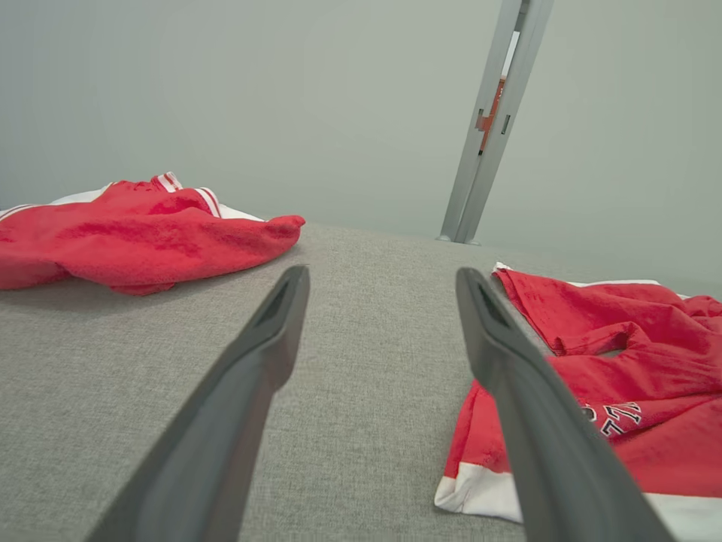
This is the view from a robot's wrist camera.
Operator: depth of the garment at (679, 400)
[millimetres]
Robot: Depth: 237 mm.
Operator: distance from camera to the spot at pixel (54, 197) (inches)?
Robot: Maybe 30.1 in.
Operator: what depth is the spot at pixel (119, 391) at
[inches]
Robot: It's roughly 8.7 in from the lens.
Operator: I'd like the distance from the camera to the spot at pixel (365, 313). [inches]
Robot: Somewhere near 12.1 in.
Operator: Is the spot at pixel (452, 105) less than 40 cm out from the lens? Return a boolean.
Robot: False
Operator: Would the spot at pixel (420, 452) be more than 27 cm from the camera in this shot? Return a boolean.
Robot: False
